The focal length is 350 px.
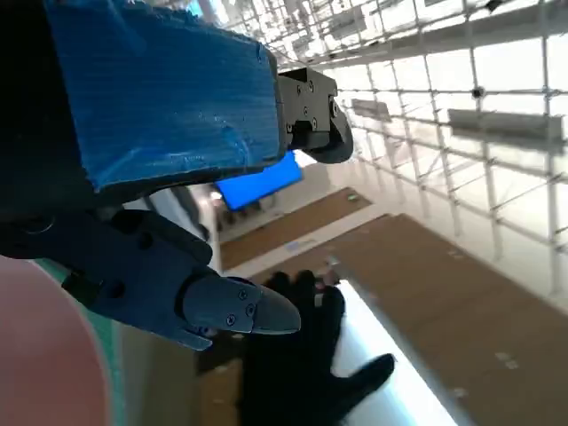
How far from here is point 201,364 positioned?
2.669 m

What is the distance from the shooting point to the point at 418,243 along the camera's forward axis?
330.8 cm

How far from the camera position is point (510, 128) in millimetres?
2691

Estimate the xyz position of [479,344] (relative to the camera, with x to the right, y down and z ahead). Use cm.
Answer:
(126.6, 83.4, 221.9)

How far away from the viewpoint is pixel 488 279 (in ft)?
8.809

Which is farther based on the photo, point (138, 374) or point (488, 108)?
point (488, 108)

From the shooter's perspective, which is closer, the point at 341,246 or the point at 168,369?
the point at 168,369

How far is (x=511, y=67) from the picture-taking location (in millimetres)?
2469

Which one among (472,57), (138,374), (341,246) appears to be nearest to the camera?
(138,374)

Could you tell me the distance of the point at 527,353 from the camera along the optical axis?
2085mm

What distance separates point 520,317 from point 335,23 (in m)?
3.750

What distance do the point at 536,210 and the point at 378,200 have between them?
1748 millimetres

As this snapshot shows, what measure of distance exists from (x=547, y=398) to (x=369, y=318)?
1150 mm

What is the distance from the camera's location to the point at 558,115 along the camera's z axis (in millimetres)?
2314

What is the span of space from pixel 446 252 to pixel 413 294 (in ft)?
2.006

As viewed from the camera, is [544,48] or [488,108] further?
[488,108]

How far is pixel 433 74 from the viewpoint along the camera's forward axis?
319.9 centimetres

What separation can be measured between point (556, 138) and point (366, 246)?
1758 mm

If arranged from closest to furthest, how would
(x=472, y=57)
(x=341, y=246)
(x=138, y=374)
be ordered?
(x=138, y=374) < (x=472, y=57) < (x=341, y=246)

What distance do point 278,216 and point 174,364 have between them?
8.737 feet

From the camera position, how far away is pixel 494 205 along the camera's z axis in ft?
10.328

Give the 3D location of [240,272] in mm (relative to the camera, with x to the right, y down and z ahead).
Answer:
(-463, 622, 3765)

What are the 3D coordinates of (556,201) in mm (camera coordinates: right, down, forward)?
(2048, -100, 2575)
